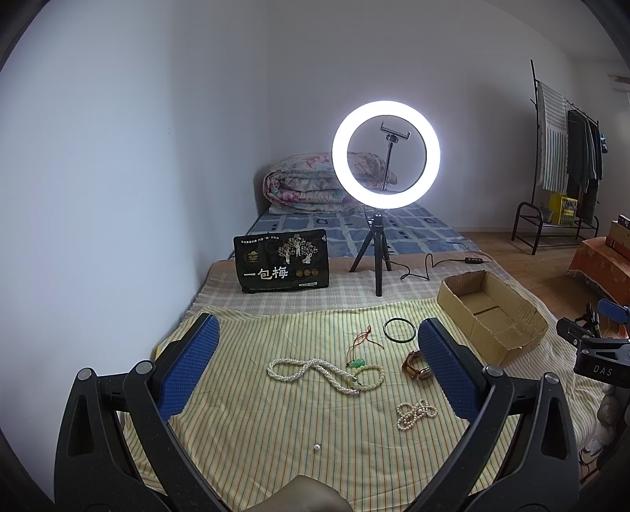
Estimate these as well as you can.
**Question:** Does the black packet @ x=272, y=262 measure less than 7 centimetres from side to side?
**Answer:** nope

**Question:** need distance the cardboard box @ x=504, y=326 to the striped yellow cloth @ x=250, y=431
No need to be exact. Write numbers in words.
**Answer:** fifty-five centimetres

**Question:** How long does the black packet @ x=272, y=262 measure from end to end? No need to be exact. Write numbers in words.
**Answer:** twenty-three centimetres

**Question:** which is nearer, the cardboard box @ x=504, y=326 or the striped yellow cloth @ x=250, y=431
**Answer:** the striped yellow cloth

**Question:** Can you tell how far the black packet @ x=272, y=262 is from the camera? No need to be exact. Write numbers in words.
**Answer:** sixty centimetres

